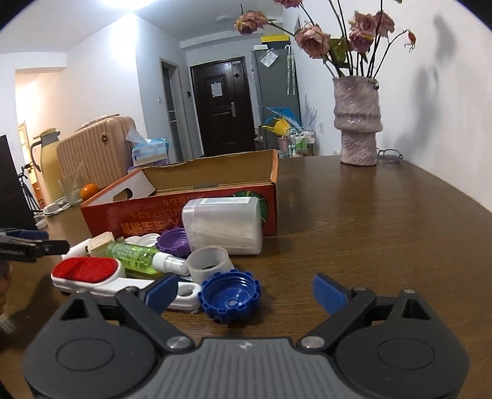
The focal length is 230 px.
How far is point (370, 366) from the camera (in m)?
0.042
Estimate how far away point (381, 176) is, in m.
0.462
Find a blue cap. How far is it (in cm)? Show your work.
Pixel: (229, 296)
Edges: (200, 304), (260, 289)
Size in the image = sqrt((260 - 200)^2 + (304 - 289)^2) = 62 px
Real size ≈ 5.2 cm
Depth = focal length * real size / size in the image = 230 * 5.2 / 62 = 19.3 cm
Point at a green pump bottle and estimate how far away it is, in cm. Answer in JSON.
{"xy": [135, 255], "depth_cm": 24.3}
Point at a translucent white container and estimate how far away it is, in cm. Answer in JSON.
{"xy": [224, 224], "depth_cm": 24.1}
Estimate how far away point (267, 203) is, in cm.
26.7
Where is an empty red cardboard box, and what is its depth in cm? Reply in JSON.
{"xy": [148, 215], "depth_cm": 30.3}
